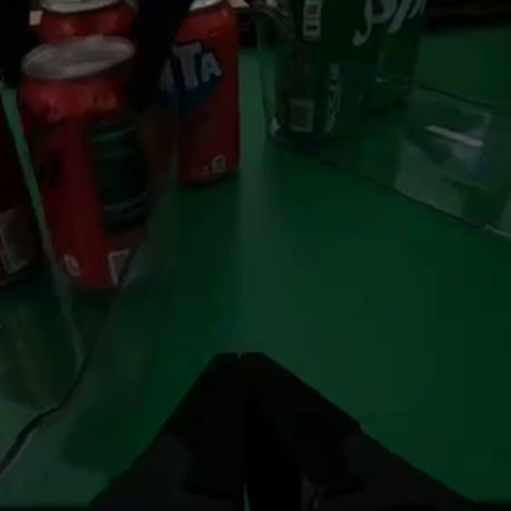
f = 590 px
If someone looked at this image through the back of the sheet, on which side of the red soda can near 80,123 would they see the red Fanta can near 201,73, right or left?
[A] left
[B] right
A
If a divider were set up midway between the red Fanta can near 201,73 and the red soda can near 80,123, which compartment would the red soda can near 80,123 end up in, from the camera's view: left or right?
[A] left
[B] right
A
